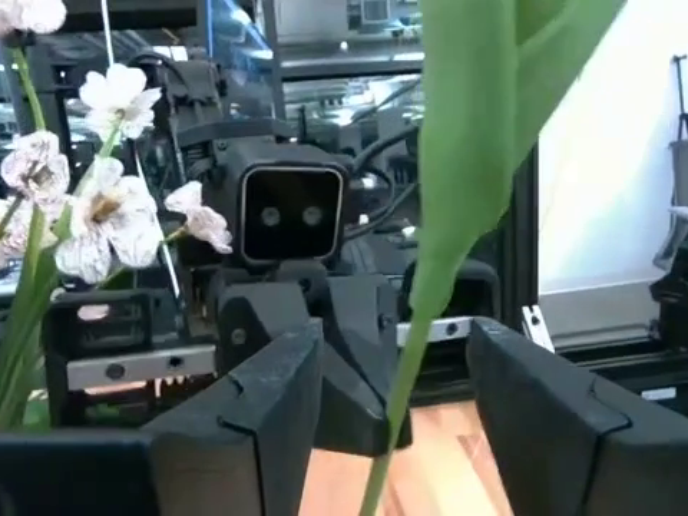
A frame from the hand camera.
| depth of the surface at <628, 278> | 295 cm. |
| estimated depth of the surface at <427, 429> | 53 cm. |
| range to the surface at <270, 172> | 19 cm. |
